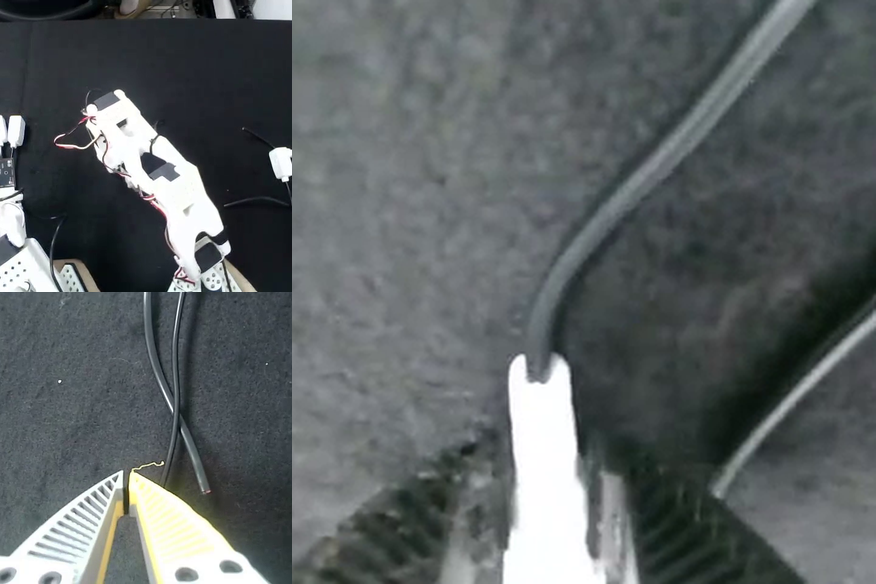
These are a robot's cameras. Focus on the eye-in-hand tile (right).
In camera coordinates, the small white plug at (552,554) has a depth of 115 millimeters.
The point at (747,442) sits 119 millimeters from the camera.
The depth offset of the point at (702,571) relative to the point at (615,16) is 22 millimeters.
When the point at (376,529) and the point at (778,90) are compared by camera distance, the farther is the point at (376,529).
Along the camera's viewing axis, the point at (635,292) is 101 millimeters out.
